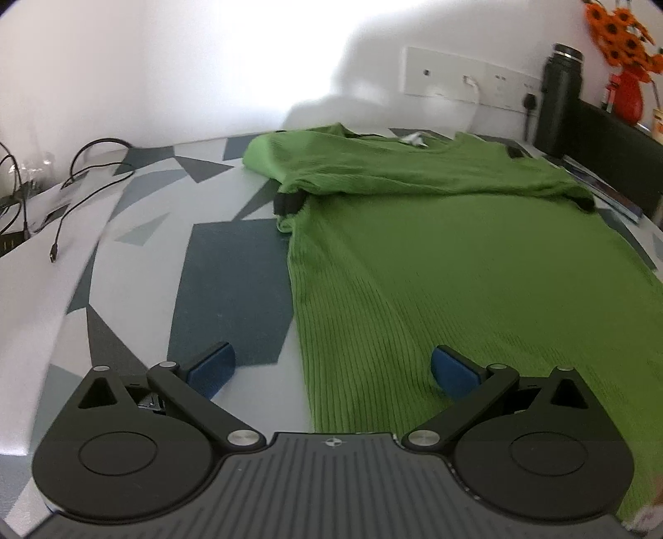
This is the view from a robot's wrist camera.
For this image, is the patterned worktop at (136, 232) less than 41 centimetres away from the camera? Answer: yes
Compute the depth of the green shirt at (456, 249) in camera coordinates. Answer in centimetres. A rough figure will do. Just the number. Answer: 22
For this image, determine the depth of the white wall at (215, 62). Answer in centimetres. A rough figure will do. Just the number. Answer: 37
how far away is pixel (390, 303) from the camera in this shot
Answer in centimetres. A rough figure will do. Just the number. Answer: 18
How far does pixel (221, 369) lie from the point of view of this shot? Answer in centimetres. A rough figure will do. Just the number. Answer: 12
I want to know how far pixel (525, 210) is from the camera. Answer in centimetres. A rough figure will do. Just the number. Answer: 28
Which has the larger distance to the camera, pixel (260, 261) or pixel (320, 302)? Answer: pixel (260, 261)
